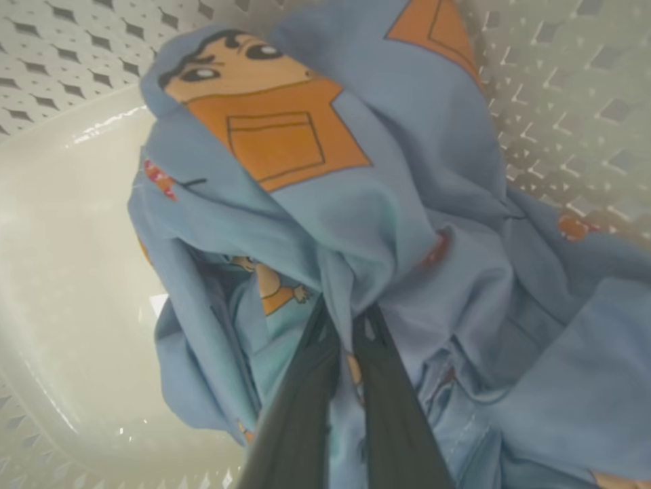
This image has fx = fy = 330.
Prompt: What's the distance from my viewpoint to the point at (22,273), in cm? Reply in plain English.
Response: Seen from the camera, the point at (22,273) lies at a depth of 16.9 cm.

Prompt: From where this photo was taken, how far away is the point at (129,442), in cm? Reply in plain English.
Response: The point at (129,442) appears at a camera distance of 18.8 cm.

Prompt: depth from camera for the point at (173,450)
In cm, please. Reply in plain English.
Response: The point at (173,450) lies at roughly 18.4 cm from the camera.

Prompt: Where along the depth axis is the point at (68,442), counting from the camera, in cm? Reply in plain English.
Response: The point at (68,442) sits 18.9 cm from the camera.

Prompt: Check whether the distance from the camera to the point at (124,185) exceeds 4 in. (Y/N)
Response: Y

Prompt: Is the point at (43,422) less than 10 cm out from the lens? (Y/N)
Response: N

